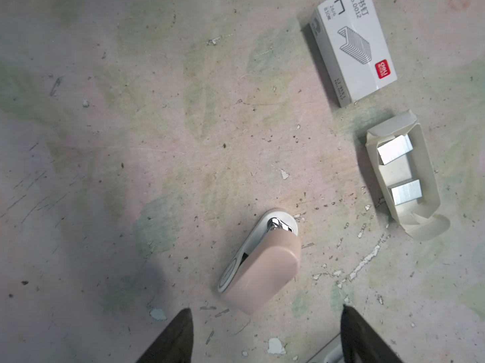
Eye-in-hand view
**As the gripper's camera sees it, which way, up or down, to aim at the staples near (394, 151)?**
Up

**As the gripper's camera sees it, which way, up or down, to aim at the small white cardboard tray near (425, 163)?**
Up

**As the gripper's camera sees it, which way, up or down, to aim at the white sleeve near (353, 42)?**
Up

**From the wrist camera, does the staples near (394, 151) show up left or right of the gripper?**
Right

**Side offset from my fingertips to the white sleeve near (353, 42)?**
Right 53 mm

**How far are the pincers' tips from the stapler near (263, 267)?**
About 36 mm

